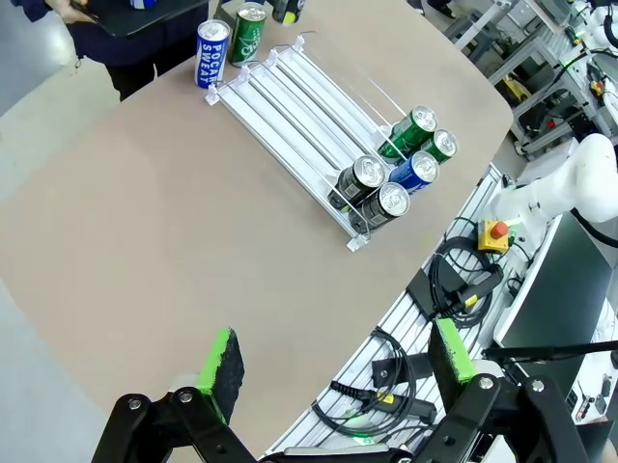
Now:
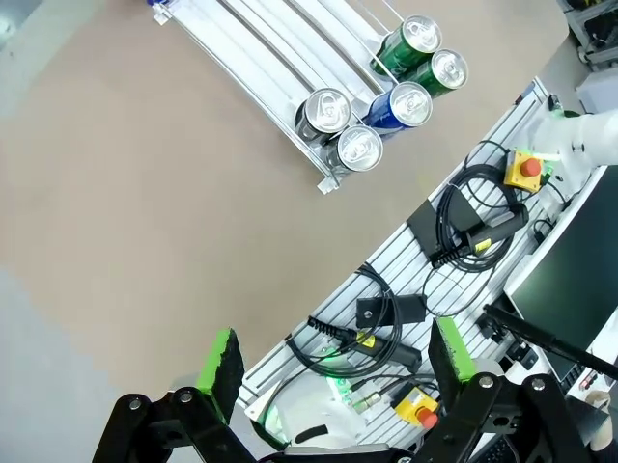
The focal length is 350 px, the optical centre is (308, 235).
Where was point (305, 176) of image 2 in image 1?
[335, 237]
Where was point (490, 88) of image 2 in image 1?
[462, 167]
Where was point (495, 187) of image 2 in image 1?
[471, 255]
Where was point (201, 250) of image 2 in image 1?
[248, 302]
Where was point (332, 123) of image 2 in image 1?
[373, 181]
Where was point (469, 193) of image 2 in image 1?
[451, 261]
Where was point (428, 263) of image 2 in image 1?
[427, 324]
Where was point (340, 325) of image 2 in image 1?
[360, 387]
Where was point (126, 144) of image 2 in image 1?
[178, 202]
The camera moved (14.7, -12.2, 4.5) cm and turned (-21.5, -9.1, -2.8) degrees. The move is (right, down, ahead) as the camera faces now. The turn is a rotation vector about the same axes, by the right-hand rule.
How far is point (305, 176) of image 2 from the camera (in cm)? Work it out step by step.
In image 1: (335, 237)
Lens distortion: small
Without the rotation = (335, 237) rotated by (21.5, 9.1, 2.8) degrees = (400, 100)
Shift in x = 400 − 305 = 95 px
Pixels from centre = 400 − 308 = 92 px
Depth = (focal length × move right − pixels from centre × move ahead) ÷ shift = (350 × 14.7 − 92 × 4.5) ÷ 95 = (5145 − 414) ÷ 95 = 4731 ÷ 95 = 49.8 cm
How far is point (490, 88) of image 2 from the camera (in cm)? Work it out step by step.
In image 1: (462, 167)
Lens distortion: too large to triangulate
Estimated depth ≈ 51.4 cm
